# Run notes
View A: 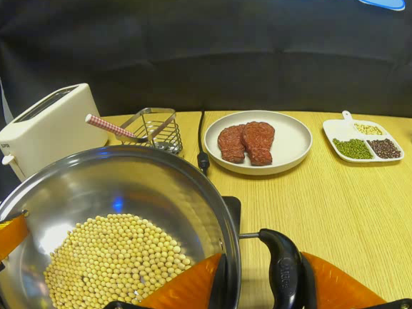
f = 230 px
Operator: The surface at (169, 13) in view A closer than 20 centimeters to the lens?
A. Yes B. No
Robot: B
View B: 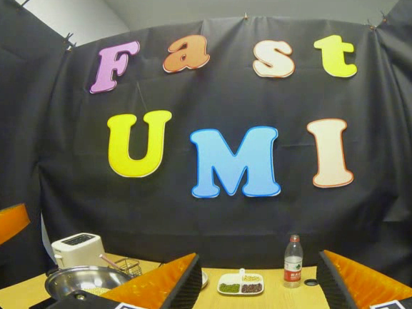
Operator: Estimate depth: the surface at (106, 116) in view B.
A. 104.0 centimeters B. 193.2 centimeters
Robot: A
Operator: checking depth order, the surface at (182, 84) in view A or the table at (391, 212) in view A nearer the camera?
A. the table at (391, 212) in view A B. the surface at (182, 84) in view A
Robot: A
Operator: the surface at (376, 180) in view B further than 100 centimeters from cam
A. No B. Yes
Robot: A
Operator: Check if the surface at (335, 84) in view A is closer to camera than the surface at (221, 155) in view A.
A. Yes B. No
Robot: B
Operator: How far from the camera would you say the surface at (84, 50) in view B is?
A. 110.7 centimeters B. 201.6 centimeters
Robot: A
